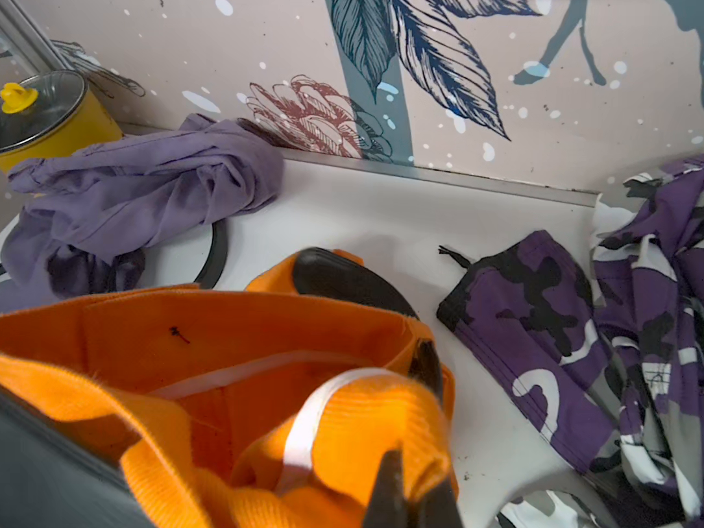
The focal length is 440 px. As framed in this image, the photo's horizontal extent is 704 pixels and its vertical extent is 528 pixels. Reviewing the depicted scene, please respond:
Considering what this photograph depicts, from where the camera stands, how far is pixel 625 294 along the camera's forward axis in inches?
15.21

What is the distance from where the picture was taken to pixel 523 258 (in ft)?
1.64

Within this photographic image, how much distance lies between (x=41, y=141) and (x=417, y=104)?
0.52 meters

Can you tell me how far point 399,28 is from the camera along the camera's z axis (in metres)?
0.50

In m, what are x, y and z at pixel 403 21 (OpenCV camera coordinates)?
(0.062, -0.265, 0.485)

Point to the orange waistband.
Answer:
[209, 351]

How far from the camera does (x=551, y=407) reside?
1.328ft

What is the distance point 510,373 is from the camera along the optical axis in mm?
440

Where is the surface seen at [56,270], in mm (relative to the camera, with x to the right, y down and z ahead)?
(-350, 3, 585)

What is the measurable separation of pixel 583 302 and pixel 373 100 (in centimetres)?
36.7

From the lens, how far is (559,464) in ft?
1.30

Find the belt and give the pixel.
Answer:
(13, 459)

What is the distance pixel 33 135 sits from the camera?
2.144 feet

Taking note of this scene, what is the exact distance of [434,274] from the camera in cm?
52.8

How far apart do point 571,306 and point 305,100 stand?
1.491 feet

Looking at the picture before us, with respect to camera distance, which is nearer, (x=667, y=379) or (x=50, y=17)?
(x=667, y=379)

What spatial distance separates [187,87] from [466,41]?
0.47m

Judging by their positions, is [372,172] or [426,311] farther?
[372,172]

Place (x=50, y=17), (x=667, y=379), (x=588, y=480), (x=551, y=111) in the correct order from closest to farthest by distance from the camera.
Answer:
(x=667, y=379)
(x=588, y=480)
(x=551, y=111)
(x=50, y=17)
